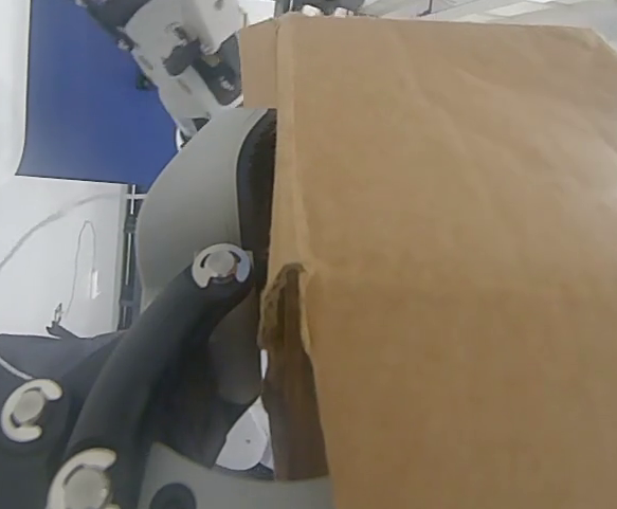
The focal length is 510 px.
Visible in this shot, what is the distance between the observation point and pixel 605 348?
0.214ft

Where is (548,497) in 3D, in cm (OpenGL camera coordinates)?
(2.7, -2.7, -6.2)

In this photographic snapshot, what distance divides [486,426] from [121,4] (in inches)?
11.07

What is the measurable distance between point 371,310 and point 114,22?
0.867 feet

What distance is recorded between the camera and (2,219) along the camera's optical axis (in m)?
2.12

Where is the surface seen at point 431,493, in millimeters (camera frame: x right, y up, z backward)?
(14, -26, -61)

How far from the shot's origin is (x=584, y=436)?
63 mm

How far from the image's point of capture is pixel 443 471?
62 mm

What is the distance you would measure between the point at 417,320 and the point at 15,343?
38.88 inches

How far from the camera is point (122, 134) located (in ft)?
2.12

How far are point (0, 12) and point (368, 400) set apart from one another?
0.56 meters

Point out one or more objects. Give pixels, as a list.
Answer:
- carton (561, 290)

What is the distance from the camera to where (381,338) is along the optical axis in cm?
6.4

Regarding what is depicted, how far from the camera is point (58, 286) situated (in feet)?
9.87

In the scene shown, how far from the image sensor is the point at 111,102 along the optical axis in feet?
2.04
